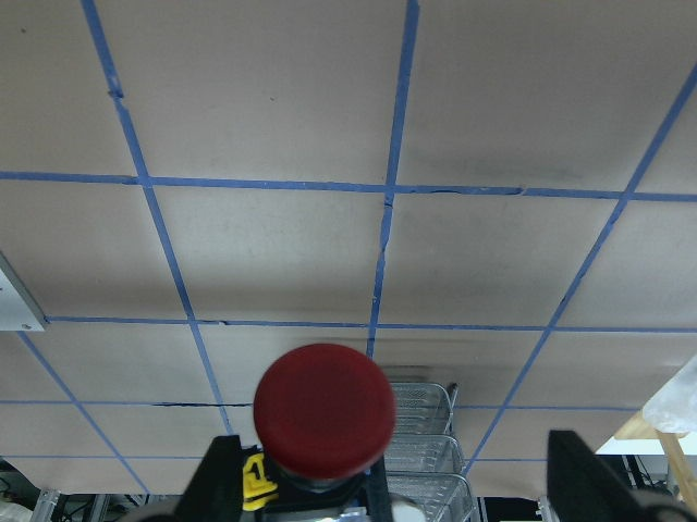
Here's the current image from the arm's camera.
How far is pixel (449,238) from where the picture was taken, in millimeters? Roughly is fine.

552 millimetres

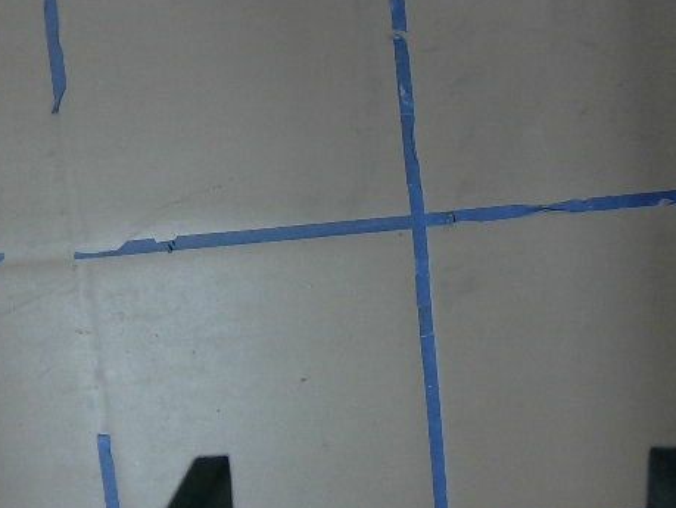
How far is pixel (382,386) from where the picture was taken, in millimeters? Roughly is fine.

510 millimetres

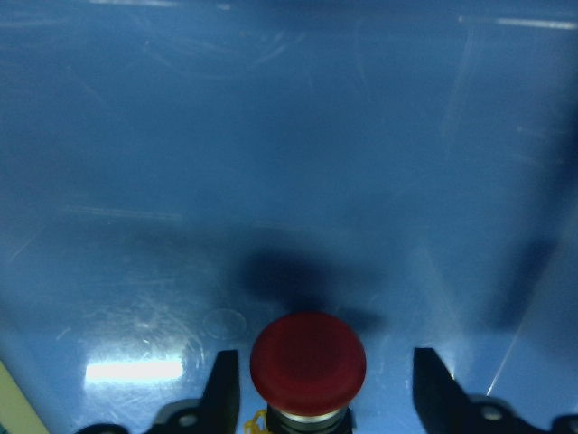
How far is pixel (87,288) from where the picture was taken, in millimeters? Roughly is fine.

149 millimetres

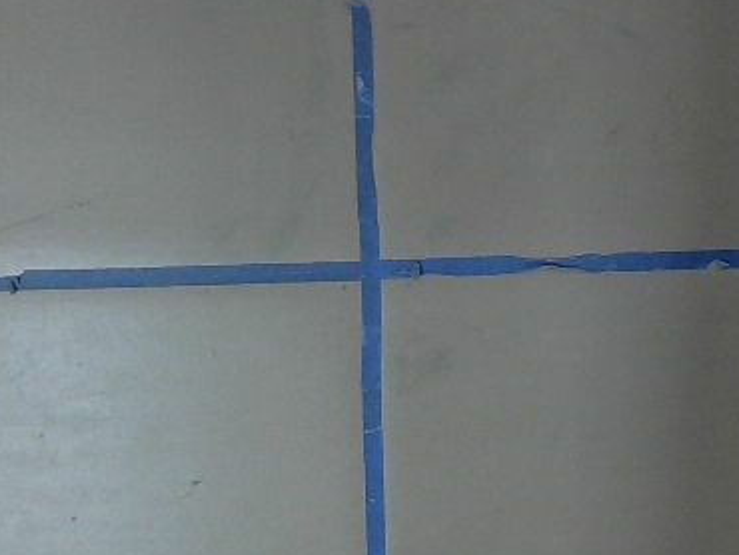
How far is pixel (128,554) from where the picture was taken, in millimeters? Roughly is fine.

491 millimetres

